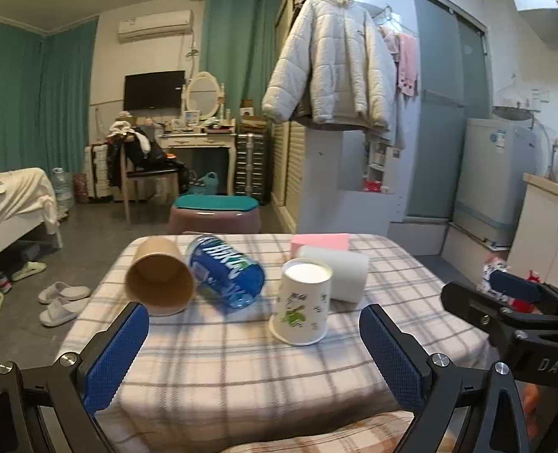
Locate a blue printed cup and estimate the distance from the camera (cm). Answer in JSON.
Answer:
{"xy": [227, 274], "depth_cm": 29.9}

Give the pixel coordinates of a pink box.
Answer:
(320, 241)

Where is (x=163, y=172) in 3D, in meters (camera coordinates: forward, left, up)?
(1.705, 0.828, 0.397)

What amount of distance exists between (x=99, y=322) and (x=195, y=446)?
0.632ft

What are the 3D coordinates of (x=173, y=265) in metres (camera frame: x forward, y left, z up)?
(0.339, 0.148, -0.055)

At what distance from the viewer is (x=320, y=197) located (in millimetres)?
1415

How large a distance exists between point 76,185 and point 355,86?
290.9 cm

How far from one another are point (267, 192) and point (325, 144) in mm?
1404

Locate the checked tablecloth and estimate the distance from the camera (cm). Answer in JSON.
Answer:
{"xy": [230, 360], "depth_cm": 24.1}

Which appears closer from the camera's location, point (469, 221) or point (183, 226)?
point (183, 226)

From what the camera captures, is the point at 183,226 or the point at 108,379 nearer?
the point at 108,379

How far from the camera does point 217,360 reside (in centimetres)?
23.8

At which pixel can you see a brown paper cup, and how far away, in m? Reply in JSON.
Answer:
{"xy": [159, 277], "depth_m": 0.345}

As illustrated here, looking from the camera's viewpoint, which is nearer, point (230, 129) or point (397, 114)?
point (397, 114)

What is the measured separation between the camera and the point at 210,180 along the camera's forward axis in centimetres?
216.8

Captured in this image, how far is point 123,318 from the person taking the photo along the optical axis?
8.2 cm

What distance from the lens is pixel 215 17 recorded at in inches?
84.49

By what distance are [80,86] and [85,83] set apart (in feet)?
0.297

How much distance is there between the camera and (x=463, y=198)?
1.501 m

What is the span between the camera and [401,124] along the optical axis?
126.9 cm

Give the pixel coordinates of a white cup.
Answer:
(336, 276)

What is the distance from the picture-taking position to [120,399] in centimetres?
16.6
